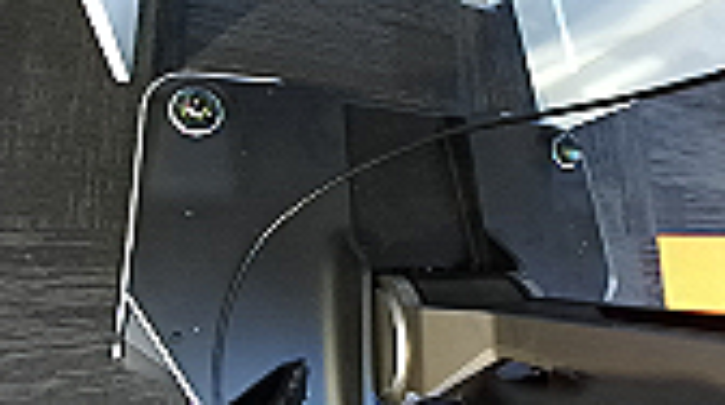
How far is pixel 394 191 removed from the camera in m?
0.527

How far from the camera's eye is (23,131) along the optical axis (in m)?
0.582

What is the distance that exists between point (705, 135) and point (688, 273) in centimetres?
47.6

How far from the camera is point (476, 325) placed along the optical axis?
0.281m

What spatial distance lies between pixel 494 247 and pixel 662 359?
35.3 cm

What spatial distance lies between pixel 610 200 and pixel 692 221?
34.9cm

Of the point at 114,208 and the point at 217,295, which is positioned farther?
the point at 114,208

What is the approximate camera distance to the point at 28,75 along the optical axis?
589mm

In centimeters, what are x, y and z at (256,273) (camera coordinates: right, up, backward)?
(-10.4, -6.3, -39.9)

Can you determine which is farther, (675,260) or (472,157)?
(675,260)

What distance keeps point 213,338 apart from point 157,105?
0.248 m

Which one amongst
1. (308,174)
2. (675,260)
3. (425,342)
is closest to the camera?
(425,342)

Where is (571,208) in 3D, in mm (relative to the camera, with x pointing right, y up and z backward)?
(333, 6, -598)

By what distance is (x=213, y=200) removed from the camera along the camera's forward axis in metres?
0.404

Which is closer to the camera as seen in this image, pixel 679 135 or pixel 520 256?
pixel 520 256

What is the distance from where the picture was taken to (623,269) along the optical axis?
1.026 m

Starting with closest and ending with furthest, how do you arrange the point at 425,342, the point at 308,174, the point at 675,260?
the point at 425,342
the point at 308,174
the point at 675,260

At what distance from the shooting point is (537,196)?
579mm

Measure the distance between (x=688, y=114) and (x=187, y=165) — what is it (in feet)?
4.886

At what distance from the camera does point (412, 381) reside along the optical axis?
33.4 cm

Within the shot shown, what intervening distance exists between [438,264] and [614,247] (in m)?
0.775

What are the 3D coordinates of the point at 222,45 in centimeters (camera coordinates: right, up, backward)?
(-25.0, 31.2, -71.4)

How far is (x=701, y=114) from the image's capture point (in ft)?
4.060
